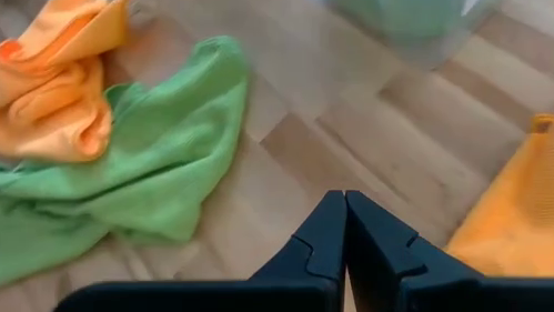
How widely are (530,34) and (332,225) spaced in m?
0.267

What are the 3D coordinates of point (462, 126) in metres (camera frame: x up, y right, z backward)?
(0.021, 0.133, -0.245)

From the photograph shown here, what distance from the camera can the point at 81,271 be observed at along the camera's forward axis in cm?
31.6

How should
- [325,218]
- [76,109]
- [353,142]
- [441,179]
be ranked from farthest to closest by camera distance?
[76,109]
[353,142]
[441,179]
[325,218]

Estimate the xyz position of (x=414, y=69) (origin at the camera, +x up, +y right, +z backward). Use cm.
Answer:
(6.8, 10.8, -27.2)

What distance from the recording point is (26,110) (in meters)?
0.364

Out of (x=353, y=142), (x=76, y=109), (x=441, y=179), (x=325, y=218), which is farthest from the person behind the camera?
(x=76, y=109)

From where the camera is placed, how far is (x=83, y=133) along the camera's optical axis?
30.3 cm

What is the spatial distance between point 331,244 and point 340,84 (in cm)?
23.6

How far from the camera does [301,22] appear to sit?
1.071ft

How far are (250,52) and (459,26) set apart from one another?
17.9cm

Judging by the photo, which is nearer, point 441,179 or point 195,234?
point 441,179

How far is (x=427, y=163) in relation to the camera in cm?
24.6

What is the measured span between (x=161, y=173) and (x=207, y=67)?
97 millimetres

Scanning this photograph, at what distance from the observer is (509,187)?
0.210 meters

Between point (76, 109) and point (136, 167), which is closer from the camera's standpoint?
point (136, 167)

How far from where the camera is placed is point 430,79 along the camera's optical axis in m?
0.265

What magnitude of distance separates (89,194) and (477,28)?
326 millimetres

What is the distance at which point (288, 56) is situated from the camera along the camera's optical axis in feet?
1.046

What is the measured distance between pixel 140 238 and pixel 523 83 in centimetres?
31.2

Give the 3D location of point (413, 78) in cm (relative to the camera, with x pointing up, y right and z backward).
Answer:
(6.1, 10.7, -27.0)

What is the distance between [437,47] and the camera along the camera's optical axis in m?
0.268

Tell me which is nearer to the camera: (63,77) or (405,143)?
(405,143)
